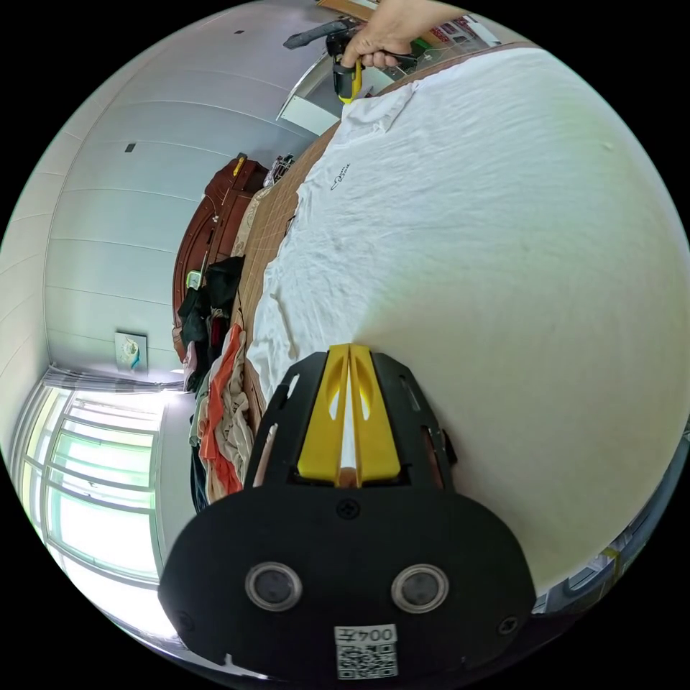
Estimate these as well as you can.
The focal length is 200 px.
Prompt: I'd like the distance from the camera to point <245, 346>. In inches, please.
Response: 24.5

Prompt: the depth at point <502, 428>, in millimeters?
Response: 70

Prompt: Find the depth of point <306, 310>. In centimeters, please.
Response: 25.6

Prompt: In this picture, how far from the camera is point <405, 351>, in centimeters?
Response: 12.1

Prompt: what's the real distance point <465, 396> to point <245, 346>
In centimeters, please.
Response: 66.9

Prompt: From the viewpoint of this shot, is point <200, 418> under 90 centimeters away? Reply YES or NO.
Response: YES.

